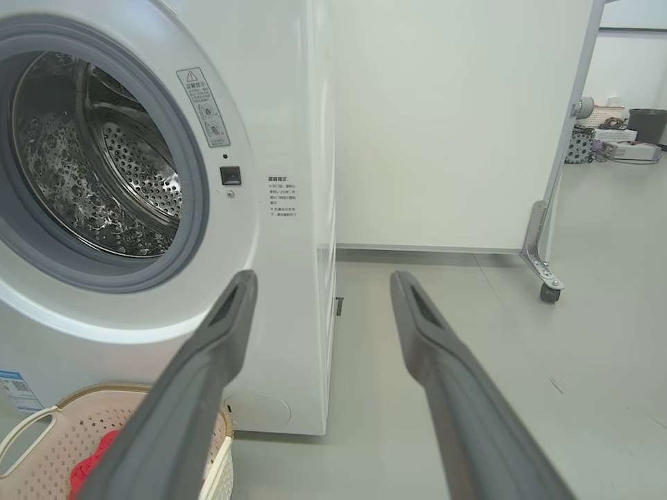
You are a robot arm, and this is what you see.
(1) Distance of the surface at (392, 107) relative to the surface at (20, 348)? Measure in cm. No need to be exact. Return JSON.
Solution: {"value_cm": 85}
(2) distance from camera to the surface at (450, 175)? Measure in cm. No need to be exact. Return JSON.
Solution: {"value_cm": 89}
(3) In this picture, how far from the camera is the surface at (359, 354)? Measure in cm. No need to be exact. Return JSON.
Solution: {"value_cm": 71}
